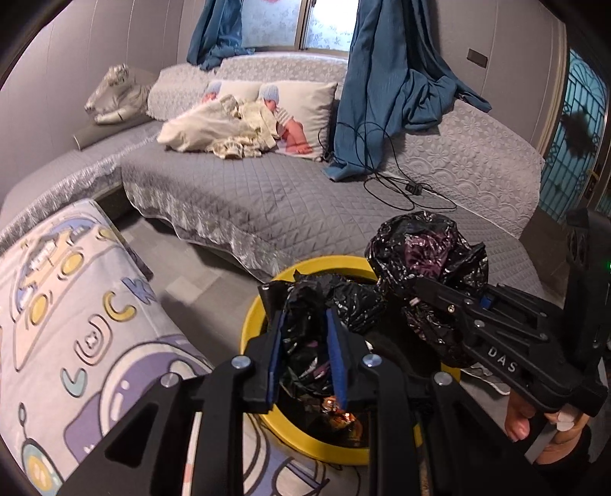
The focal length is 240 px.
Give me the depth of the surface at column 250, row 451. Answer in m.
0.135

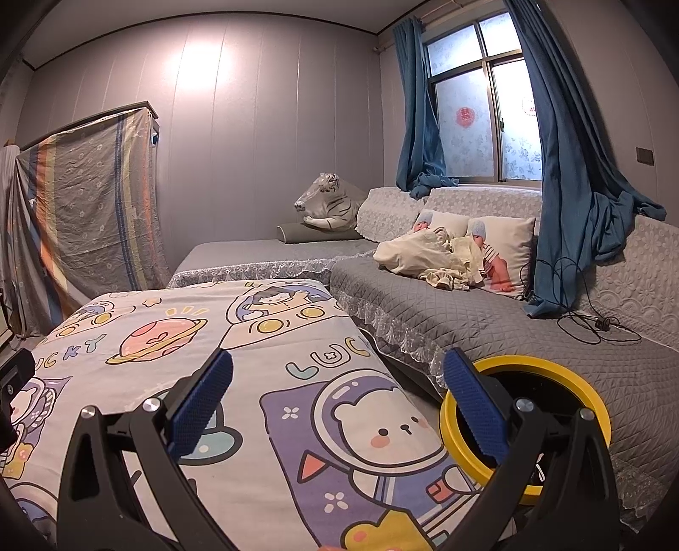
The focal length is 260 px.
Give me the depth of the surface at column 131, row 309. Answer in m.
0.460

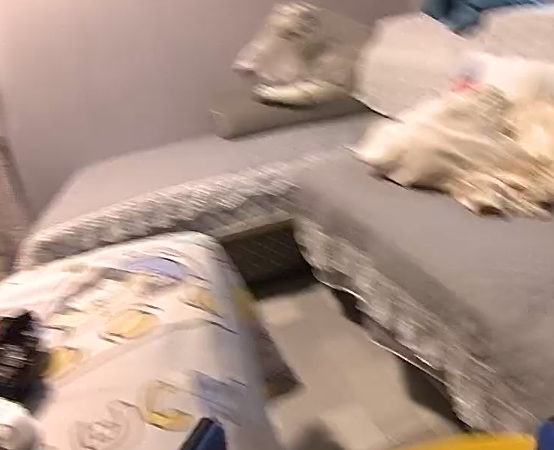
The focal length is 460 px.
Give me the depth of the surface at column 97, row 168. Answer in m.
2.130

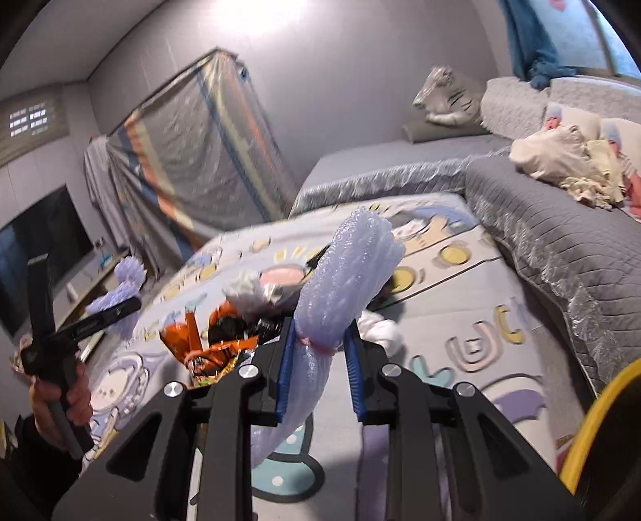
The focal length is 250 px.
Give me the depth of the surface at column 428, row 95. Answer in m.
1.445

